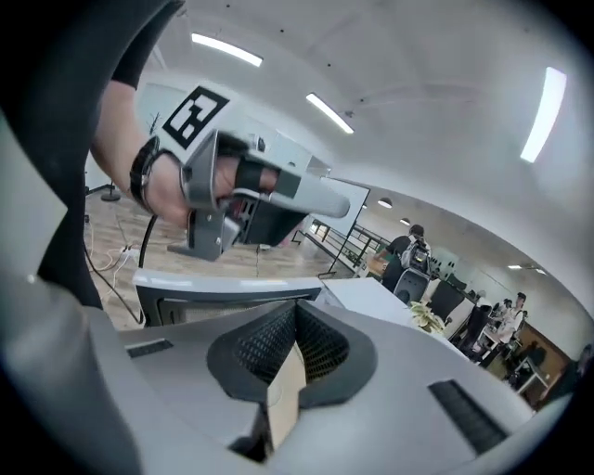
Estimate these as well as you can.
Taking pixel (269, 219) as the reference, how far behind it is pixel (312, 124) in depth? Relative to pixel (269, 219), pixel (312, 124) is further back by 3.29 meters.
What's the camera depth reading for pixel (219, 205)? Pixel (219, 205) is at a depth of 0.12 meters.
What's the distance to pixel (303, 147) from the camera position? The z-distance from the camera to pixel (303, 147) is 3.65 meters.
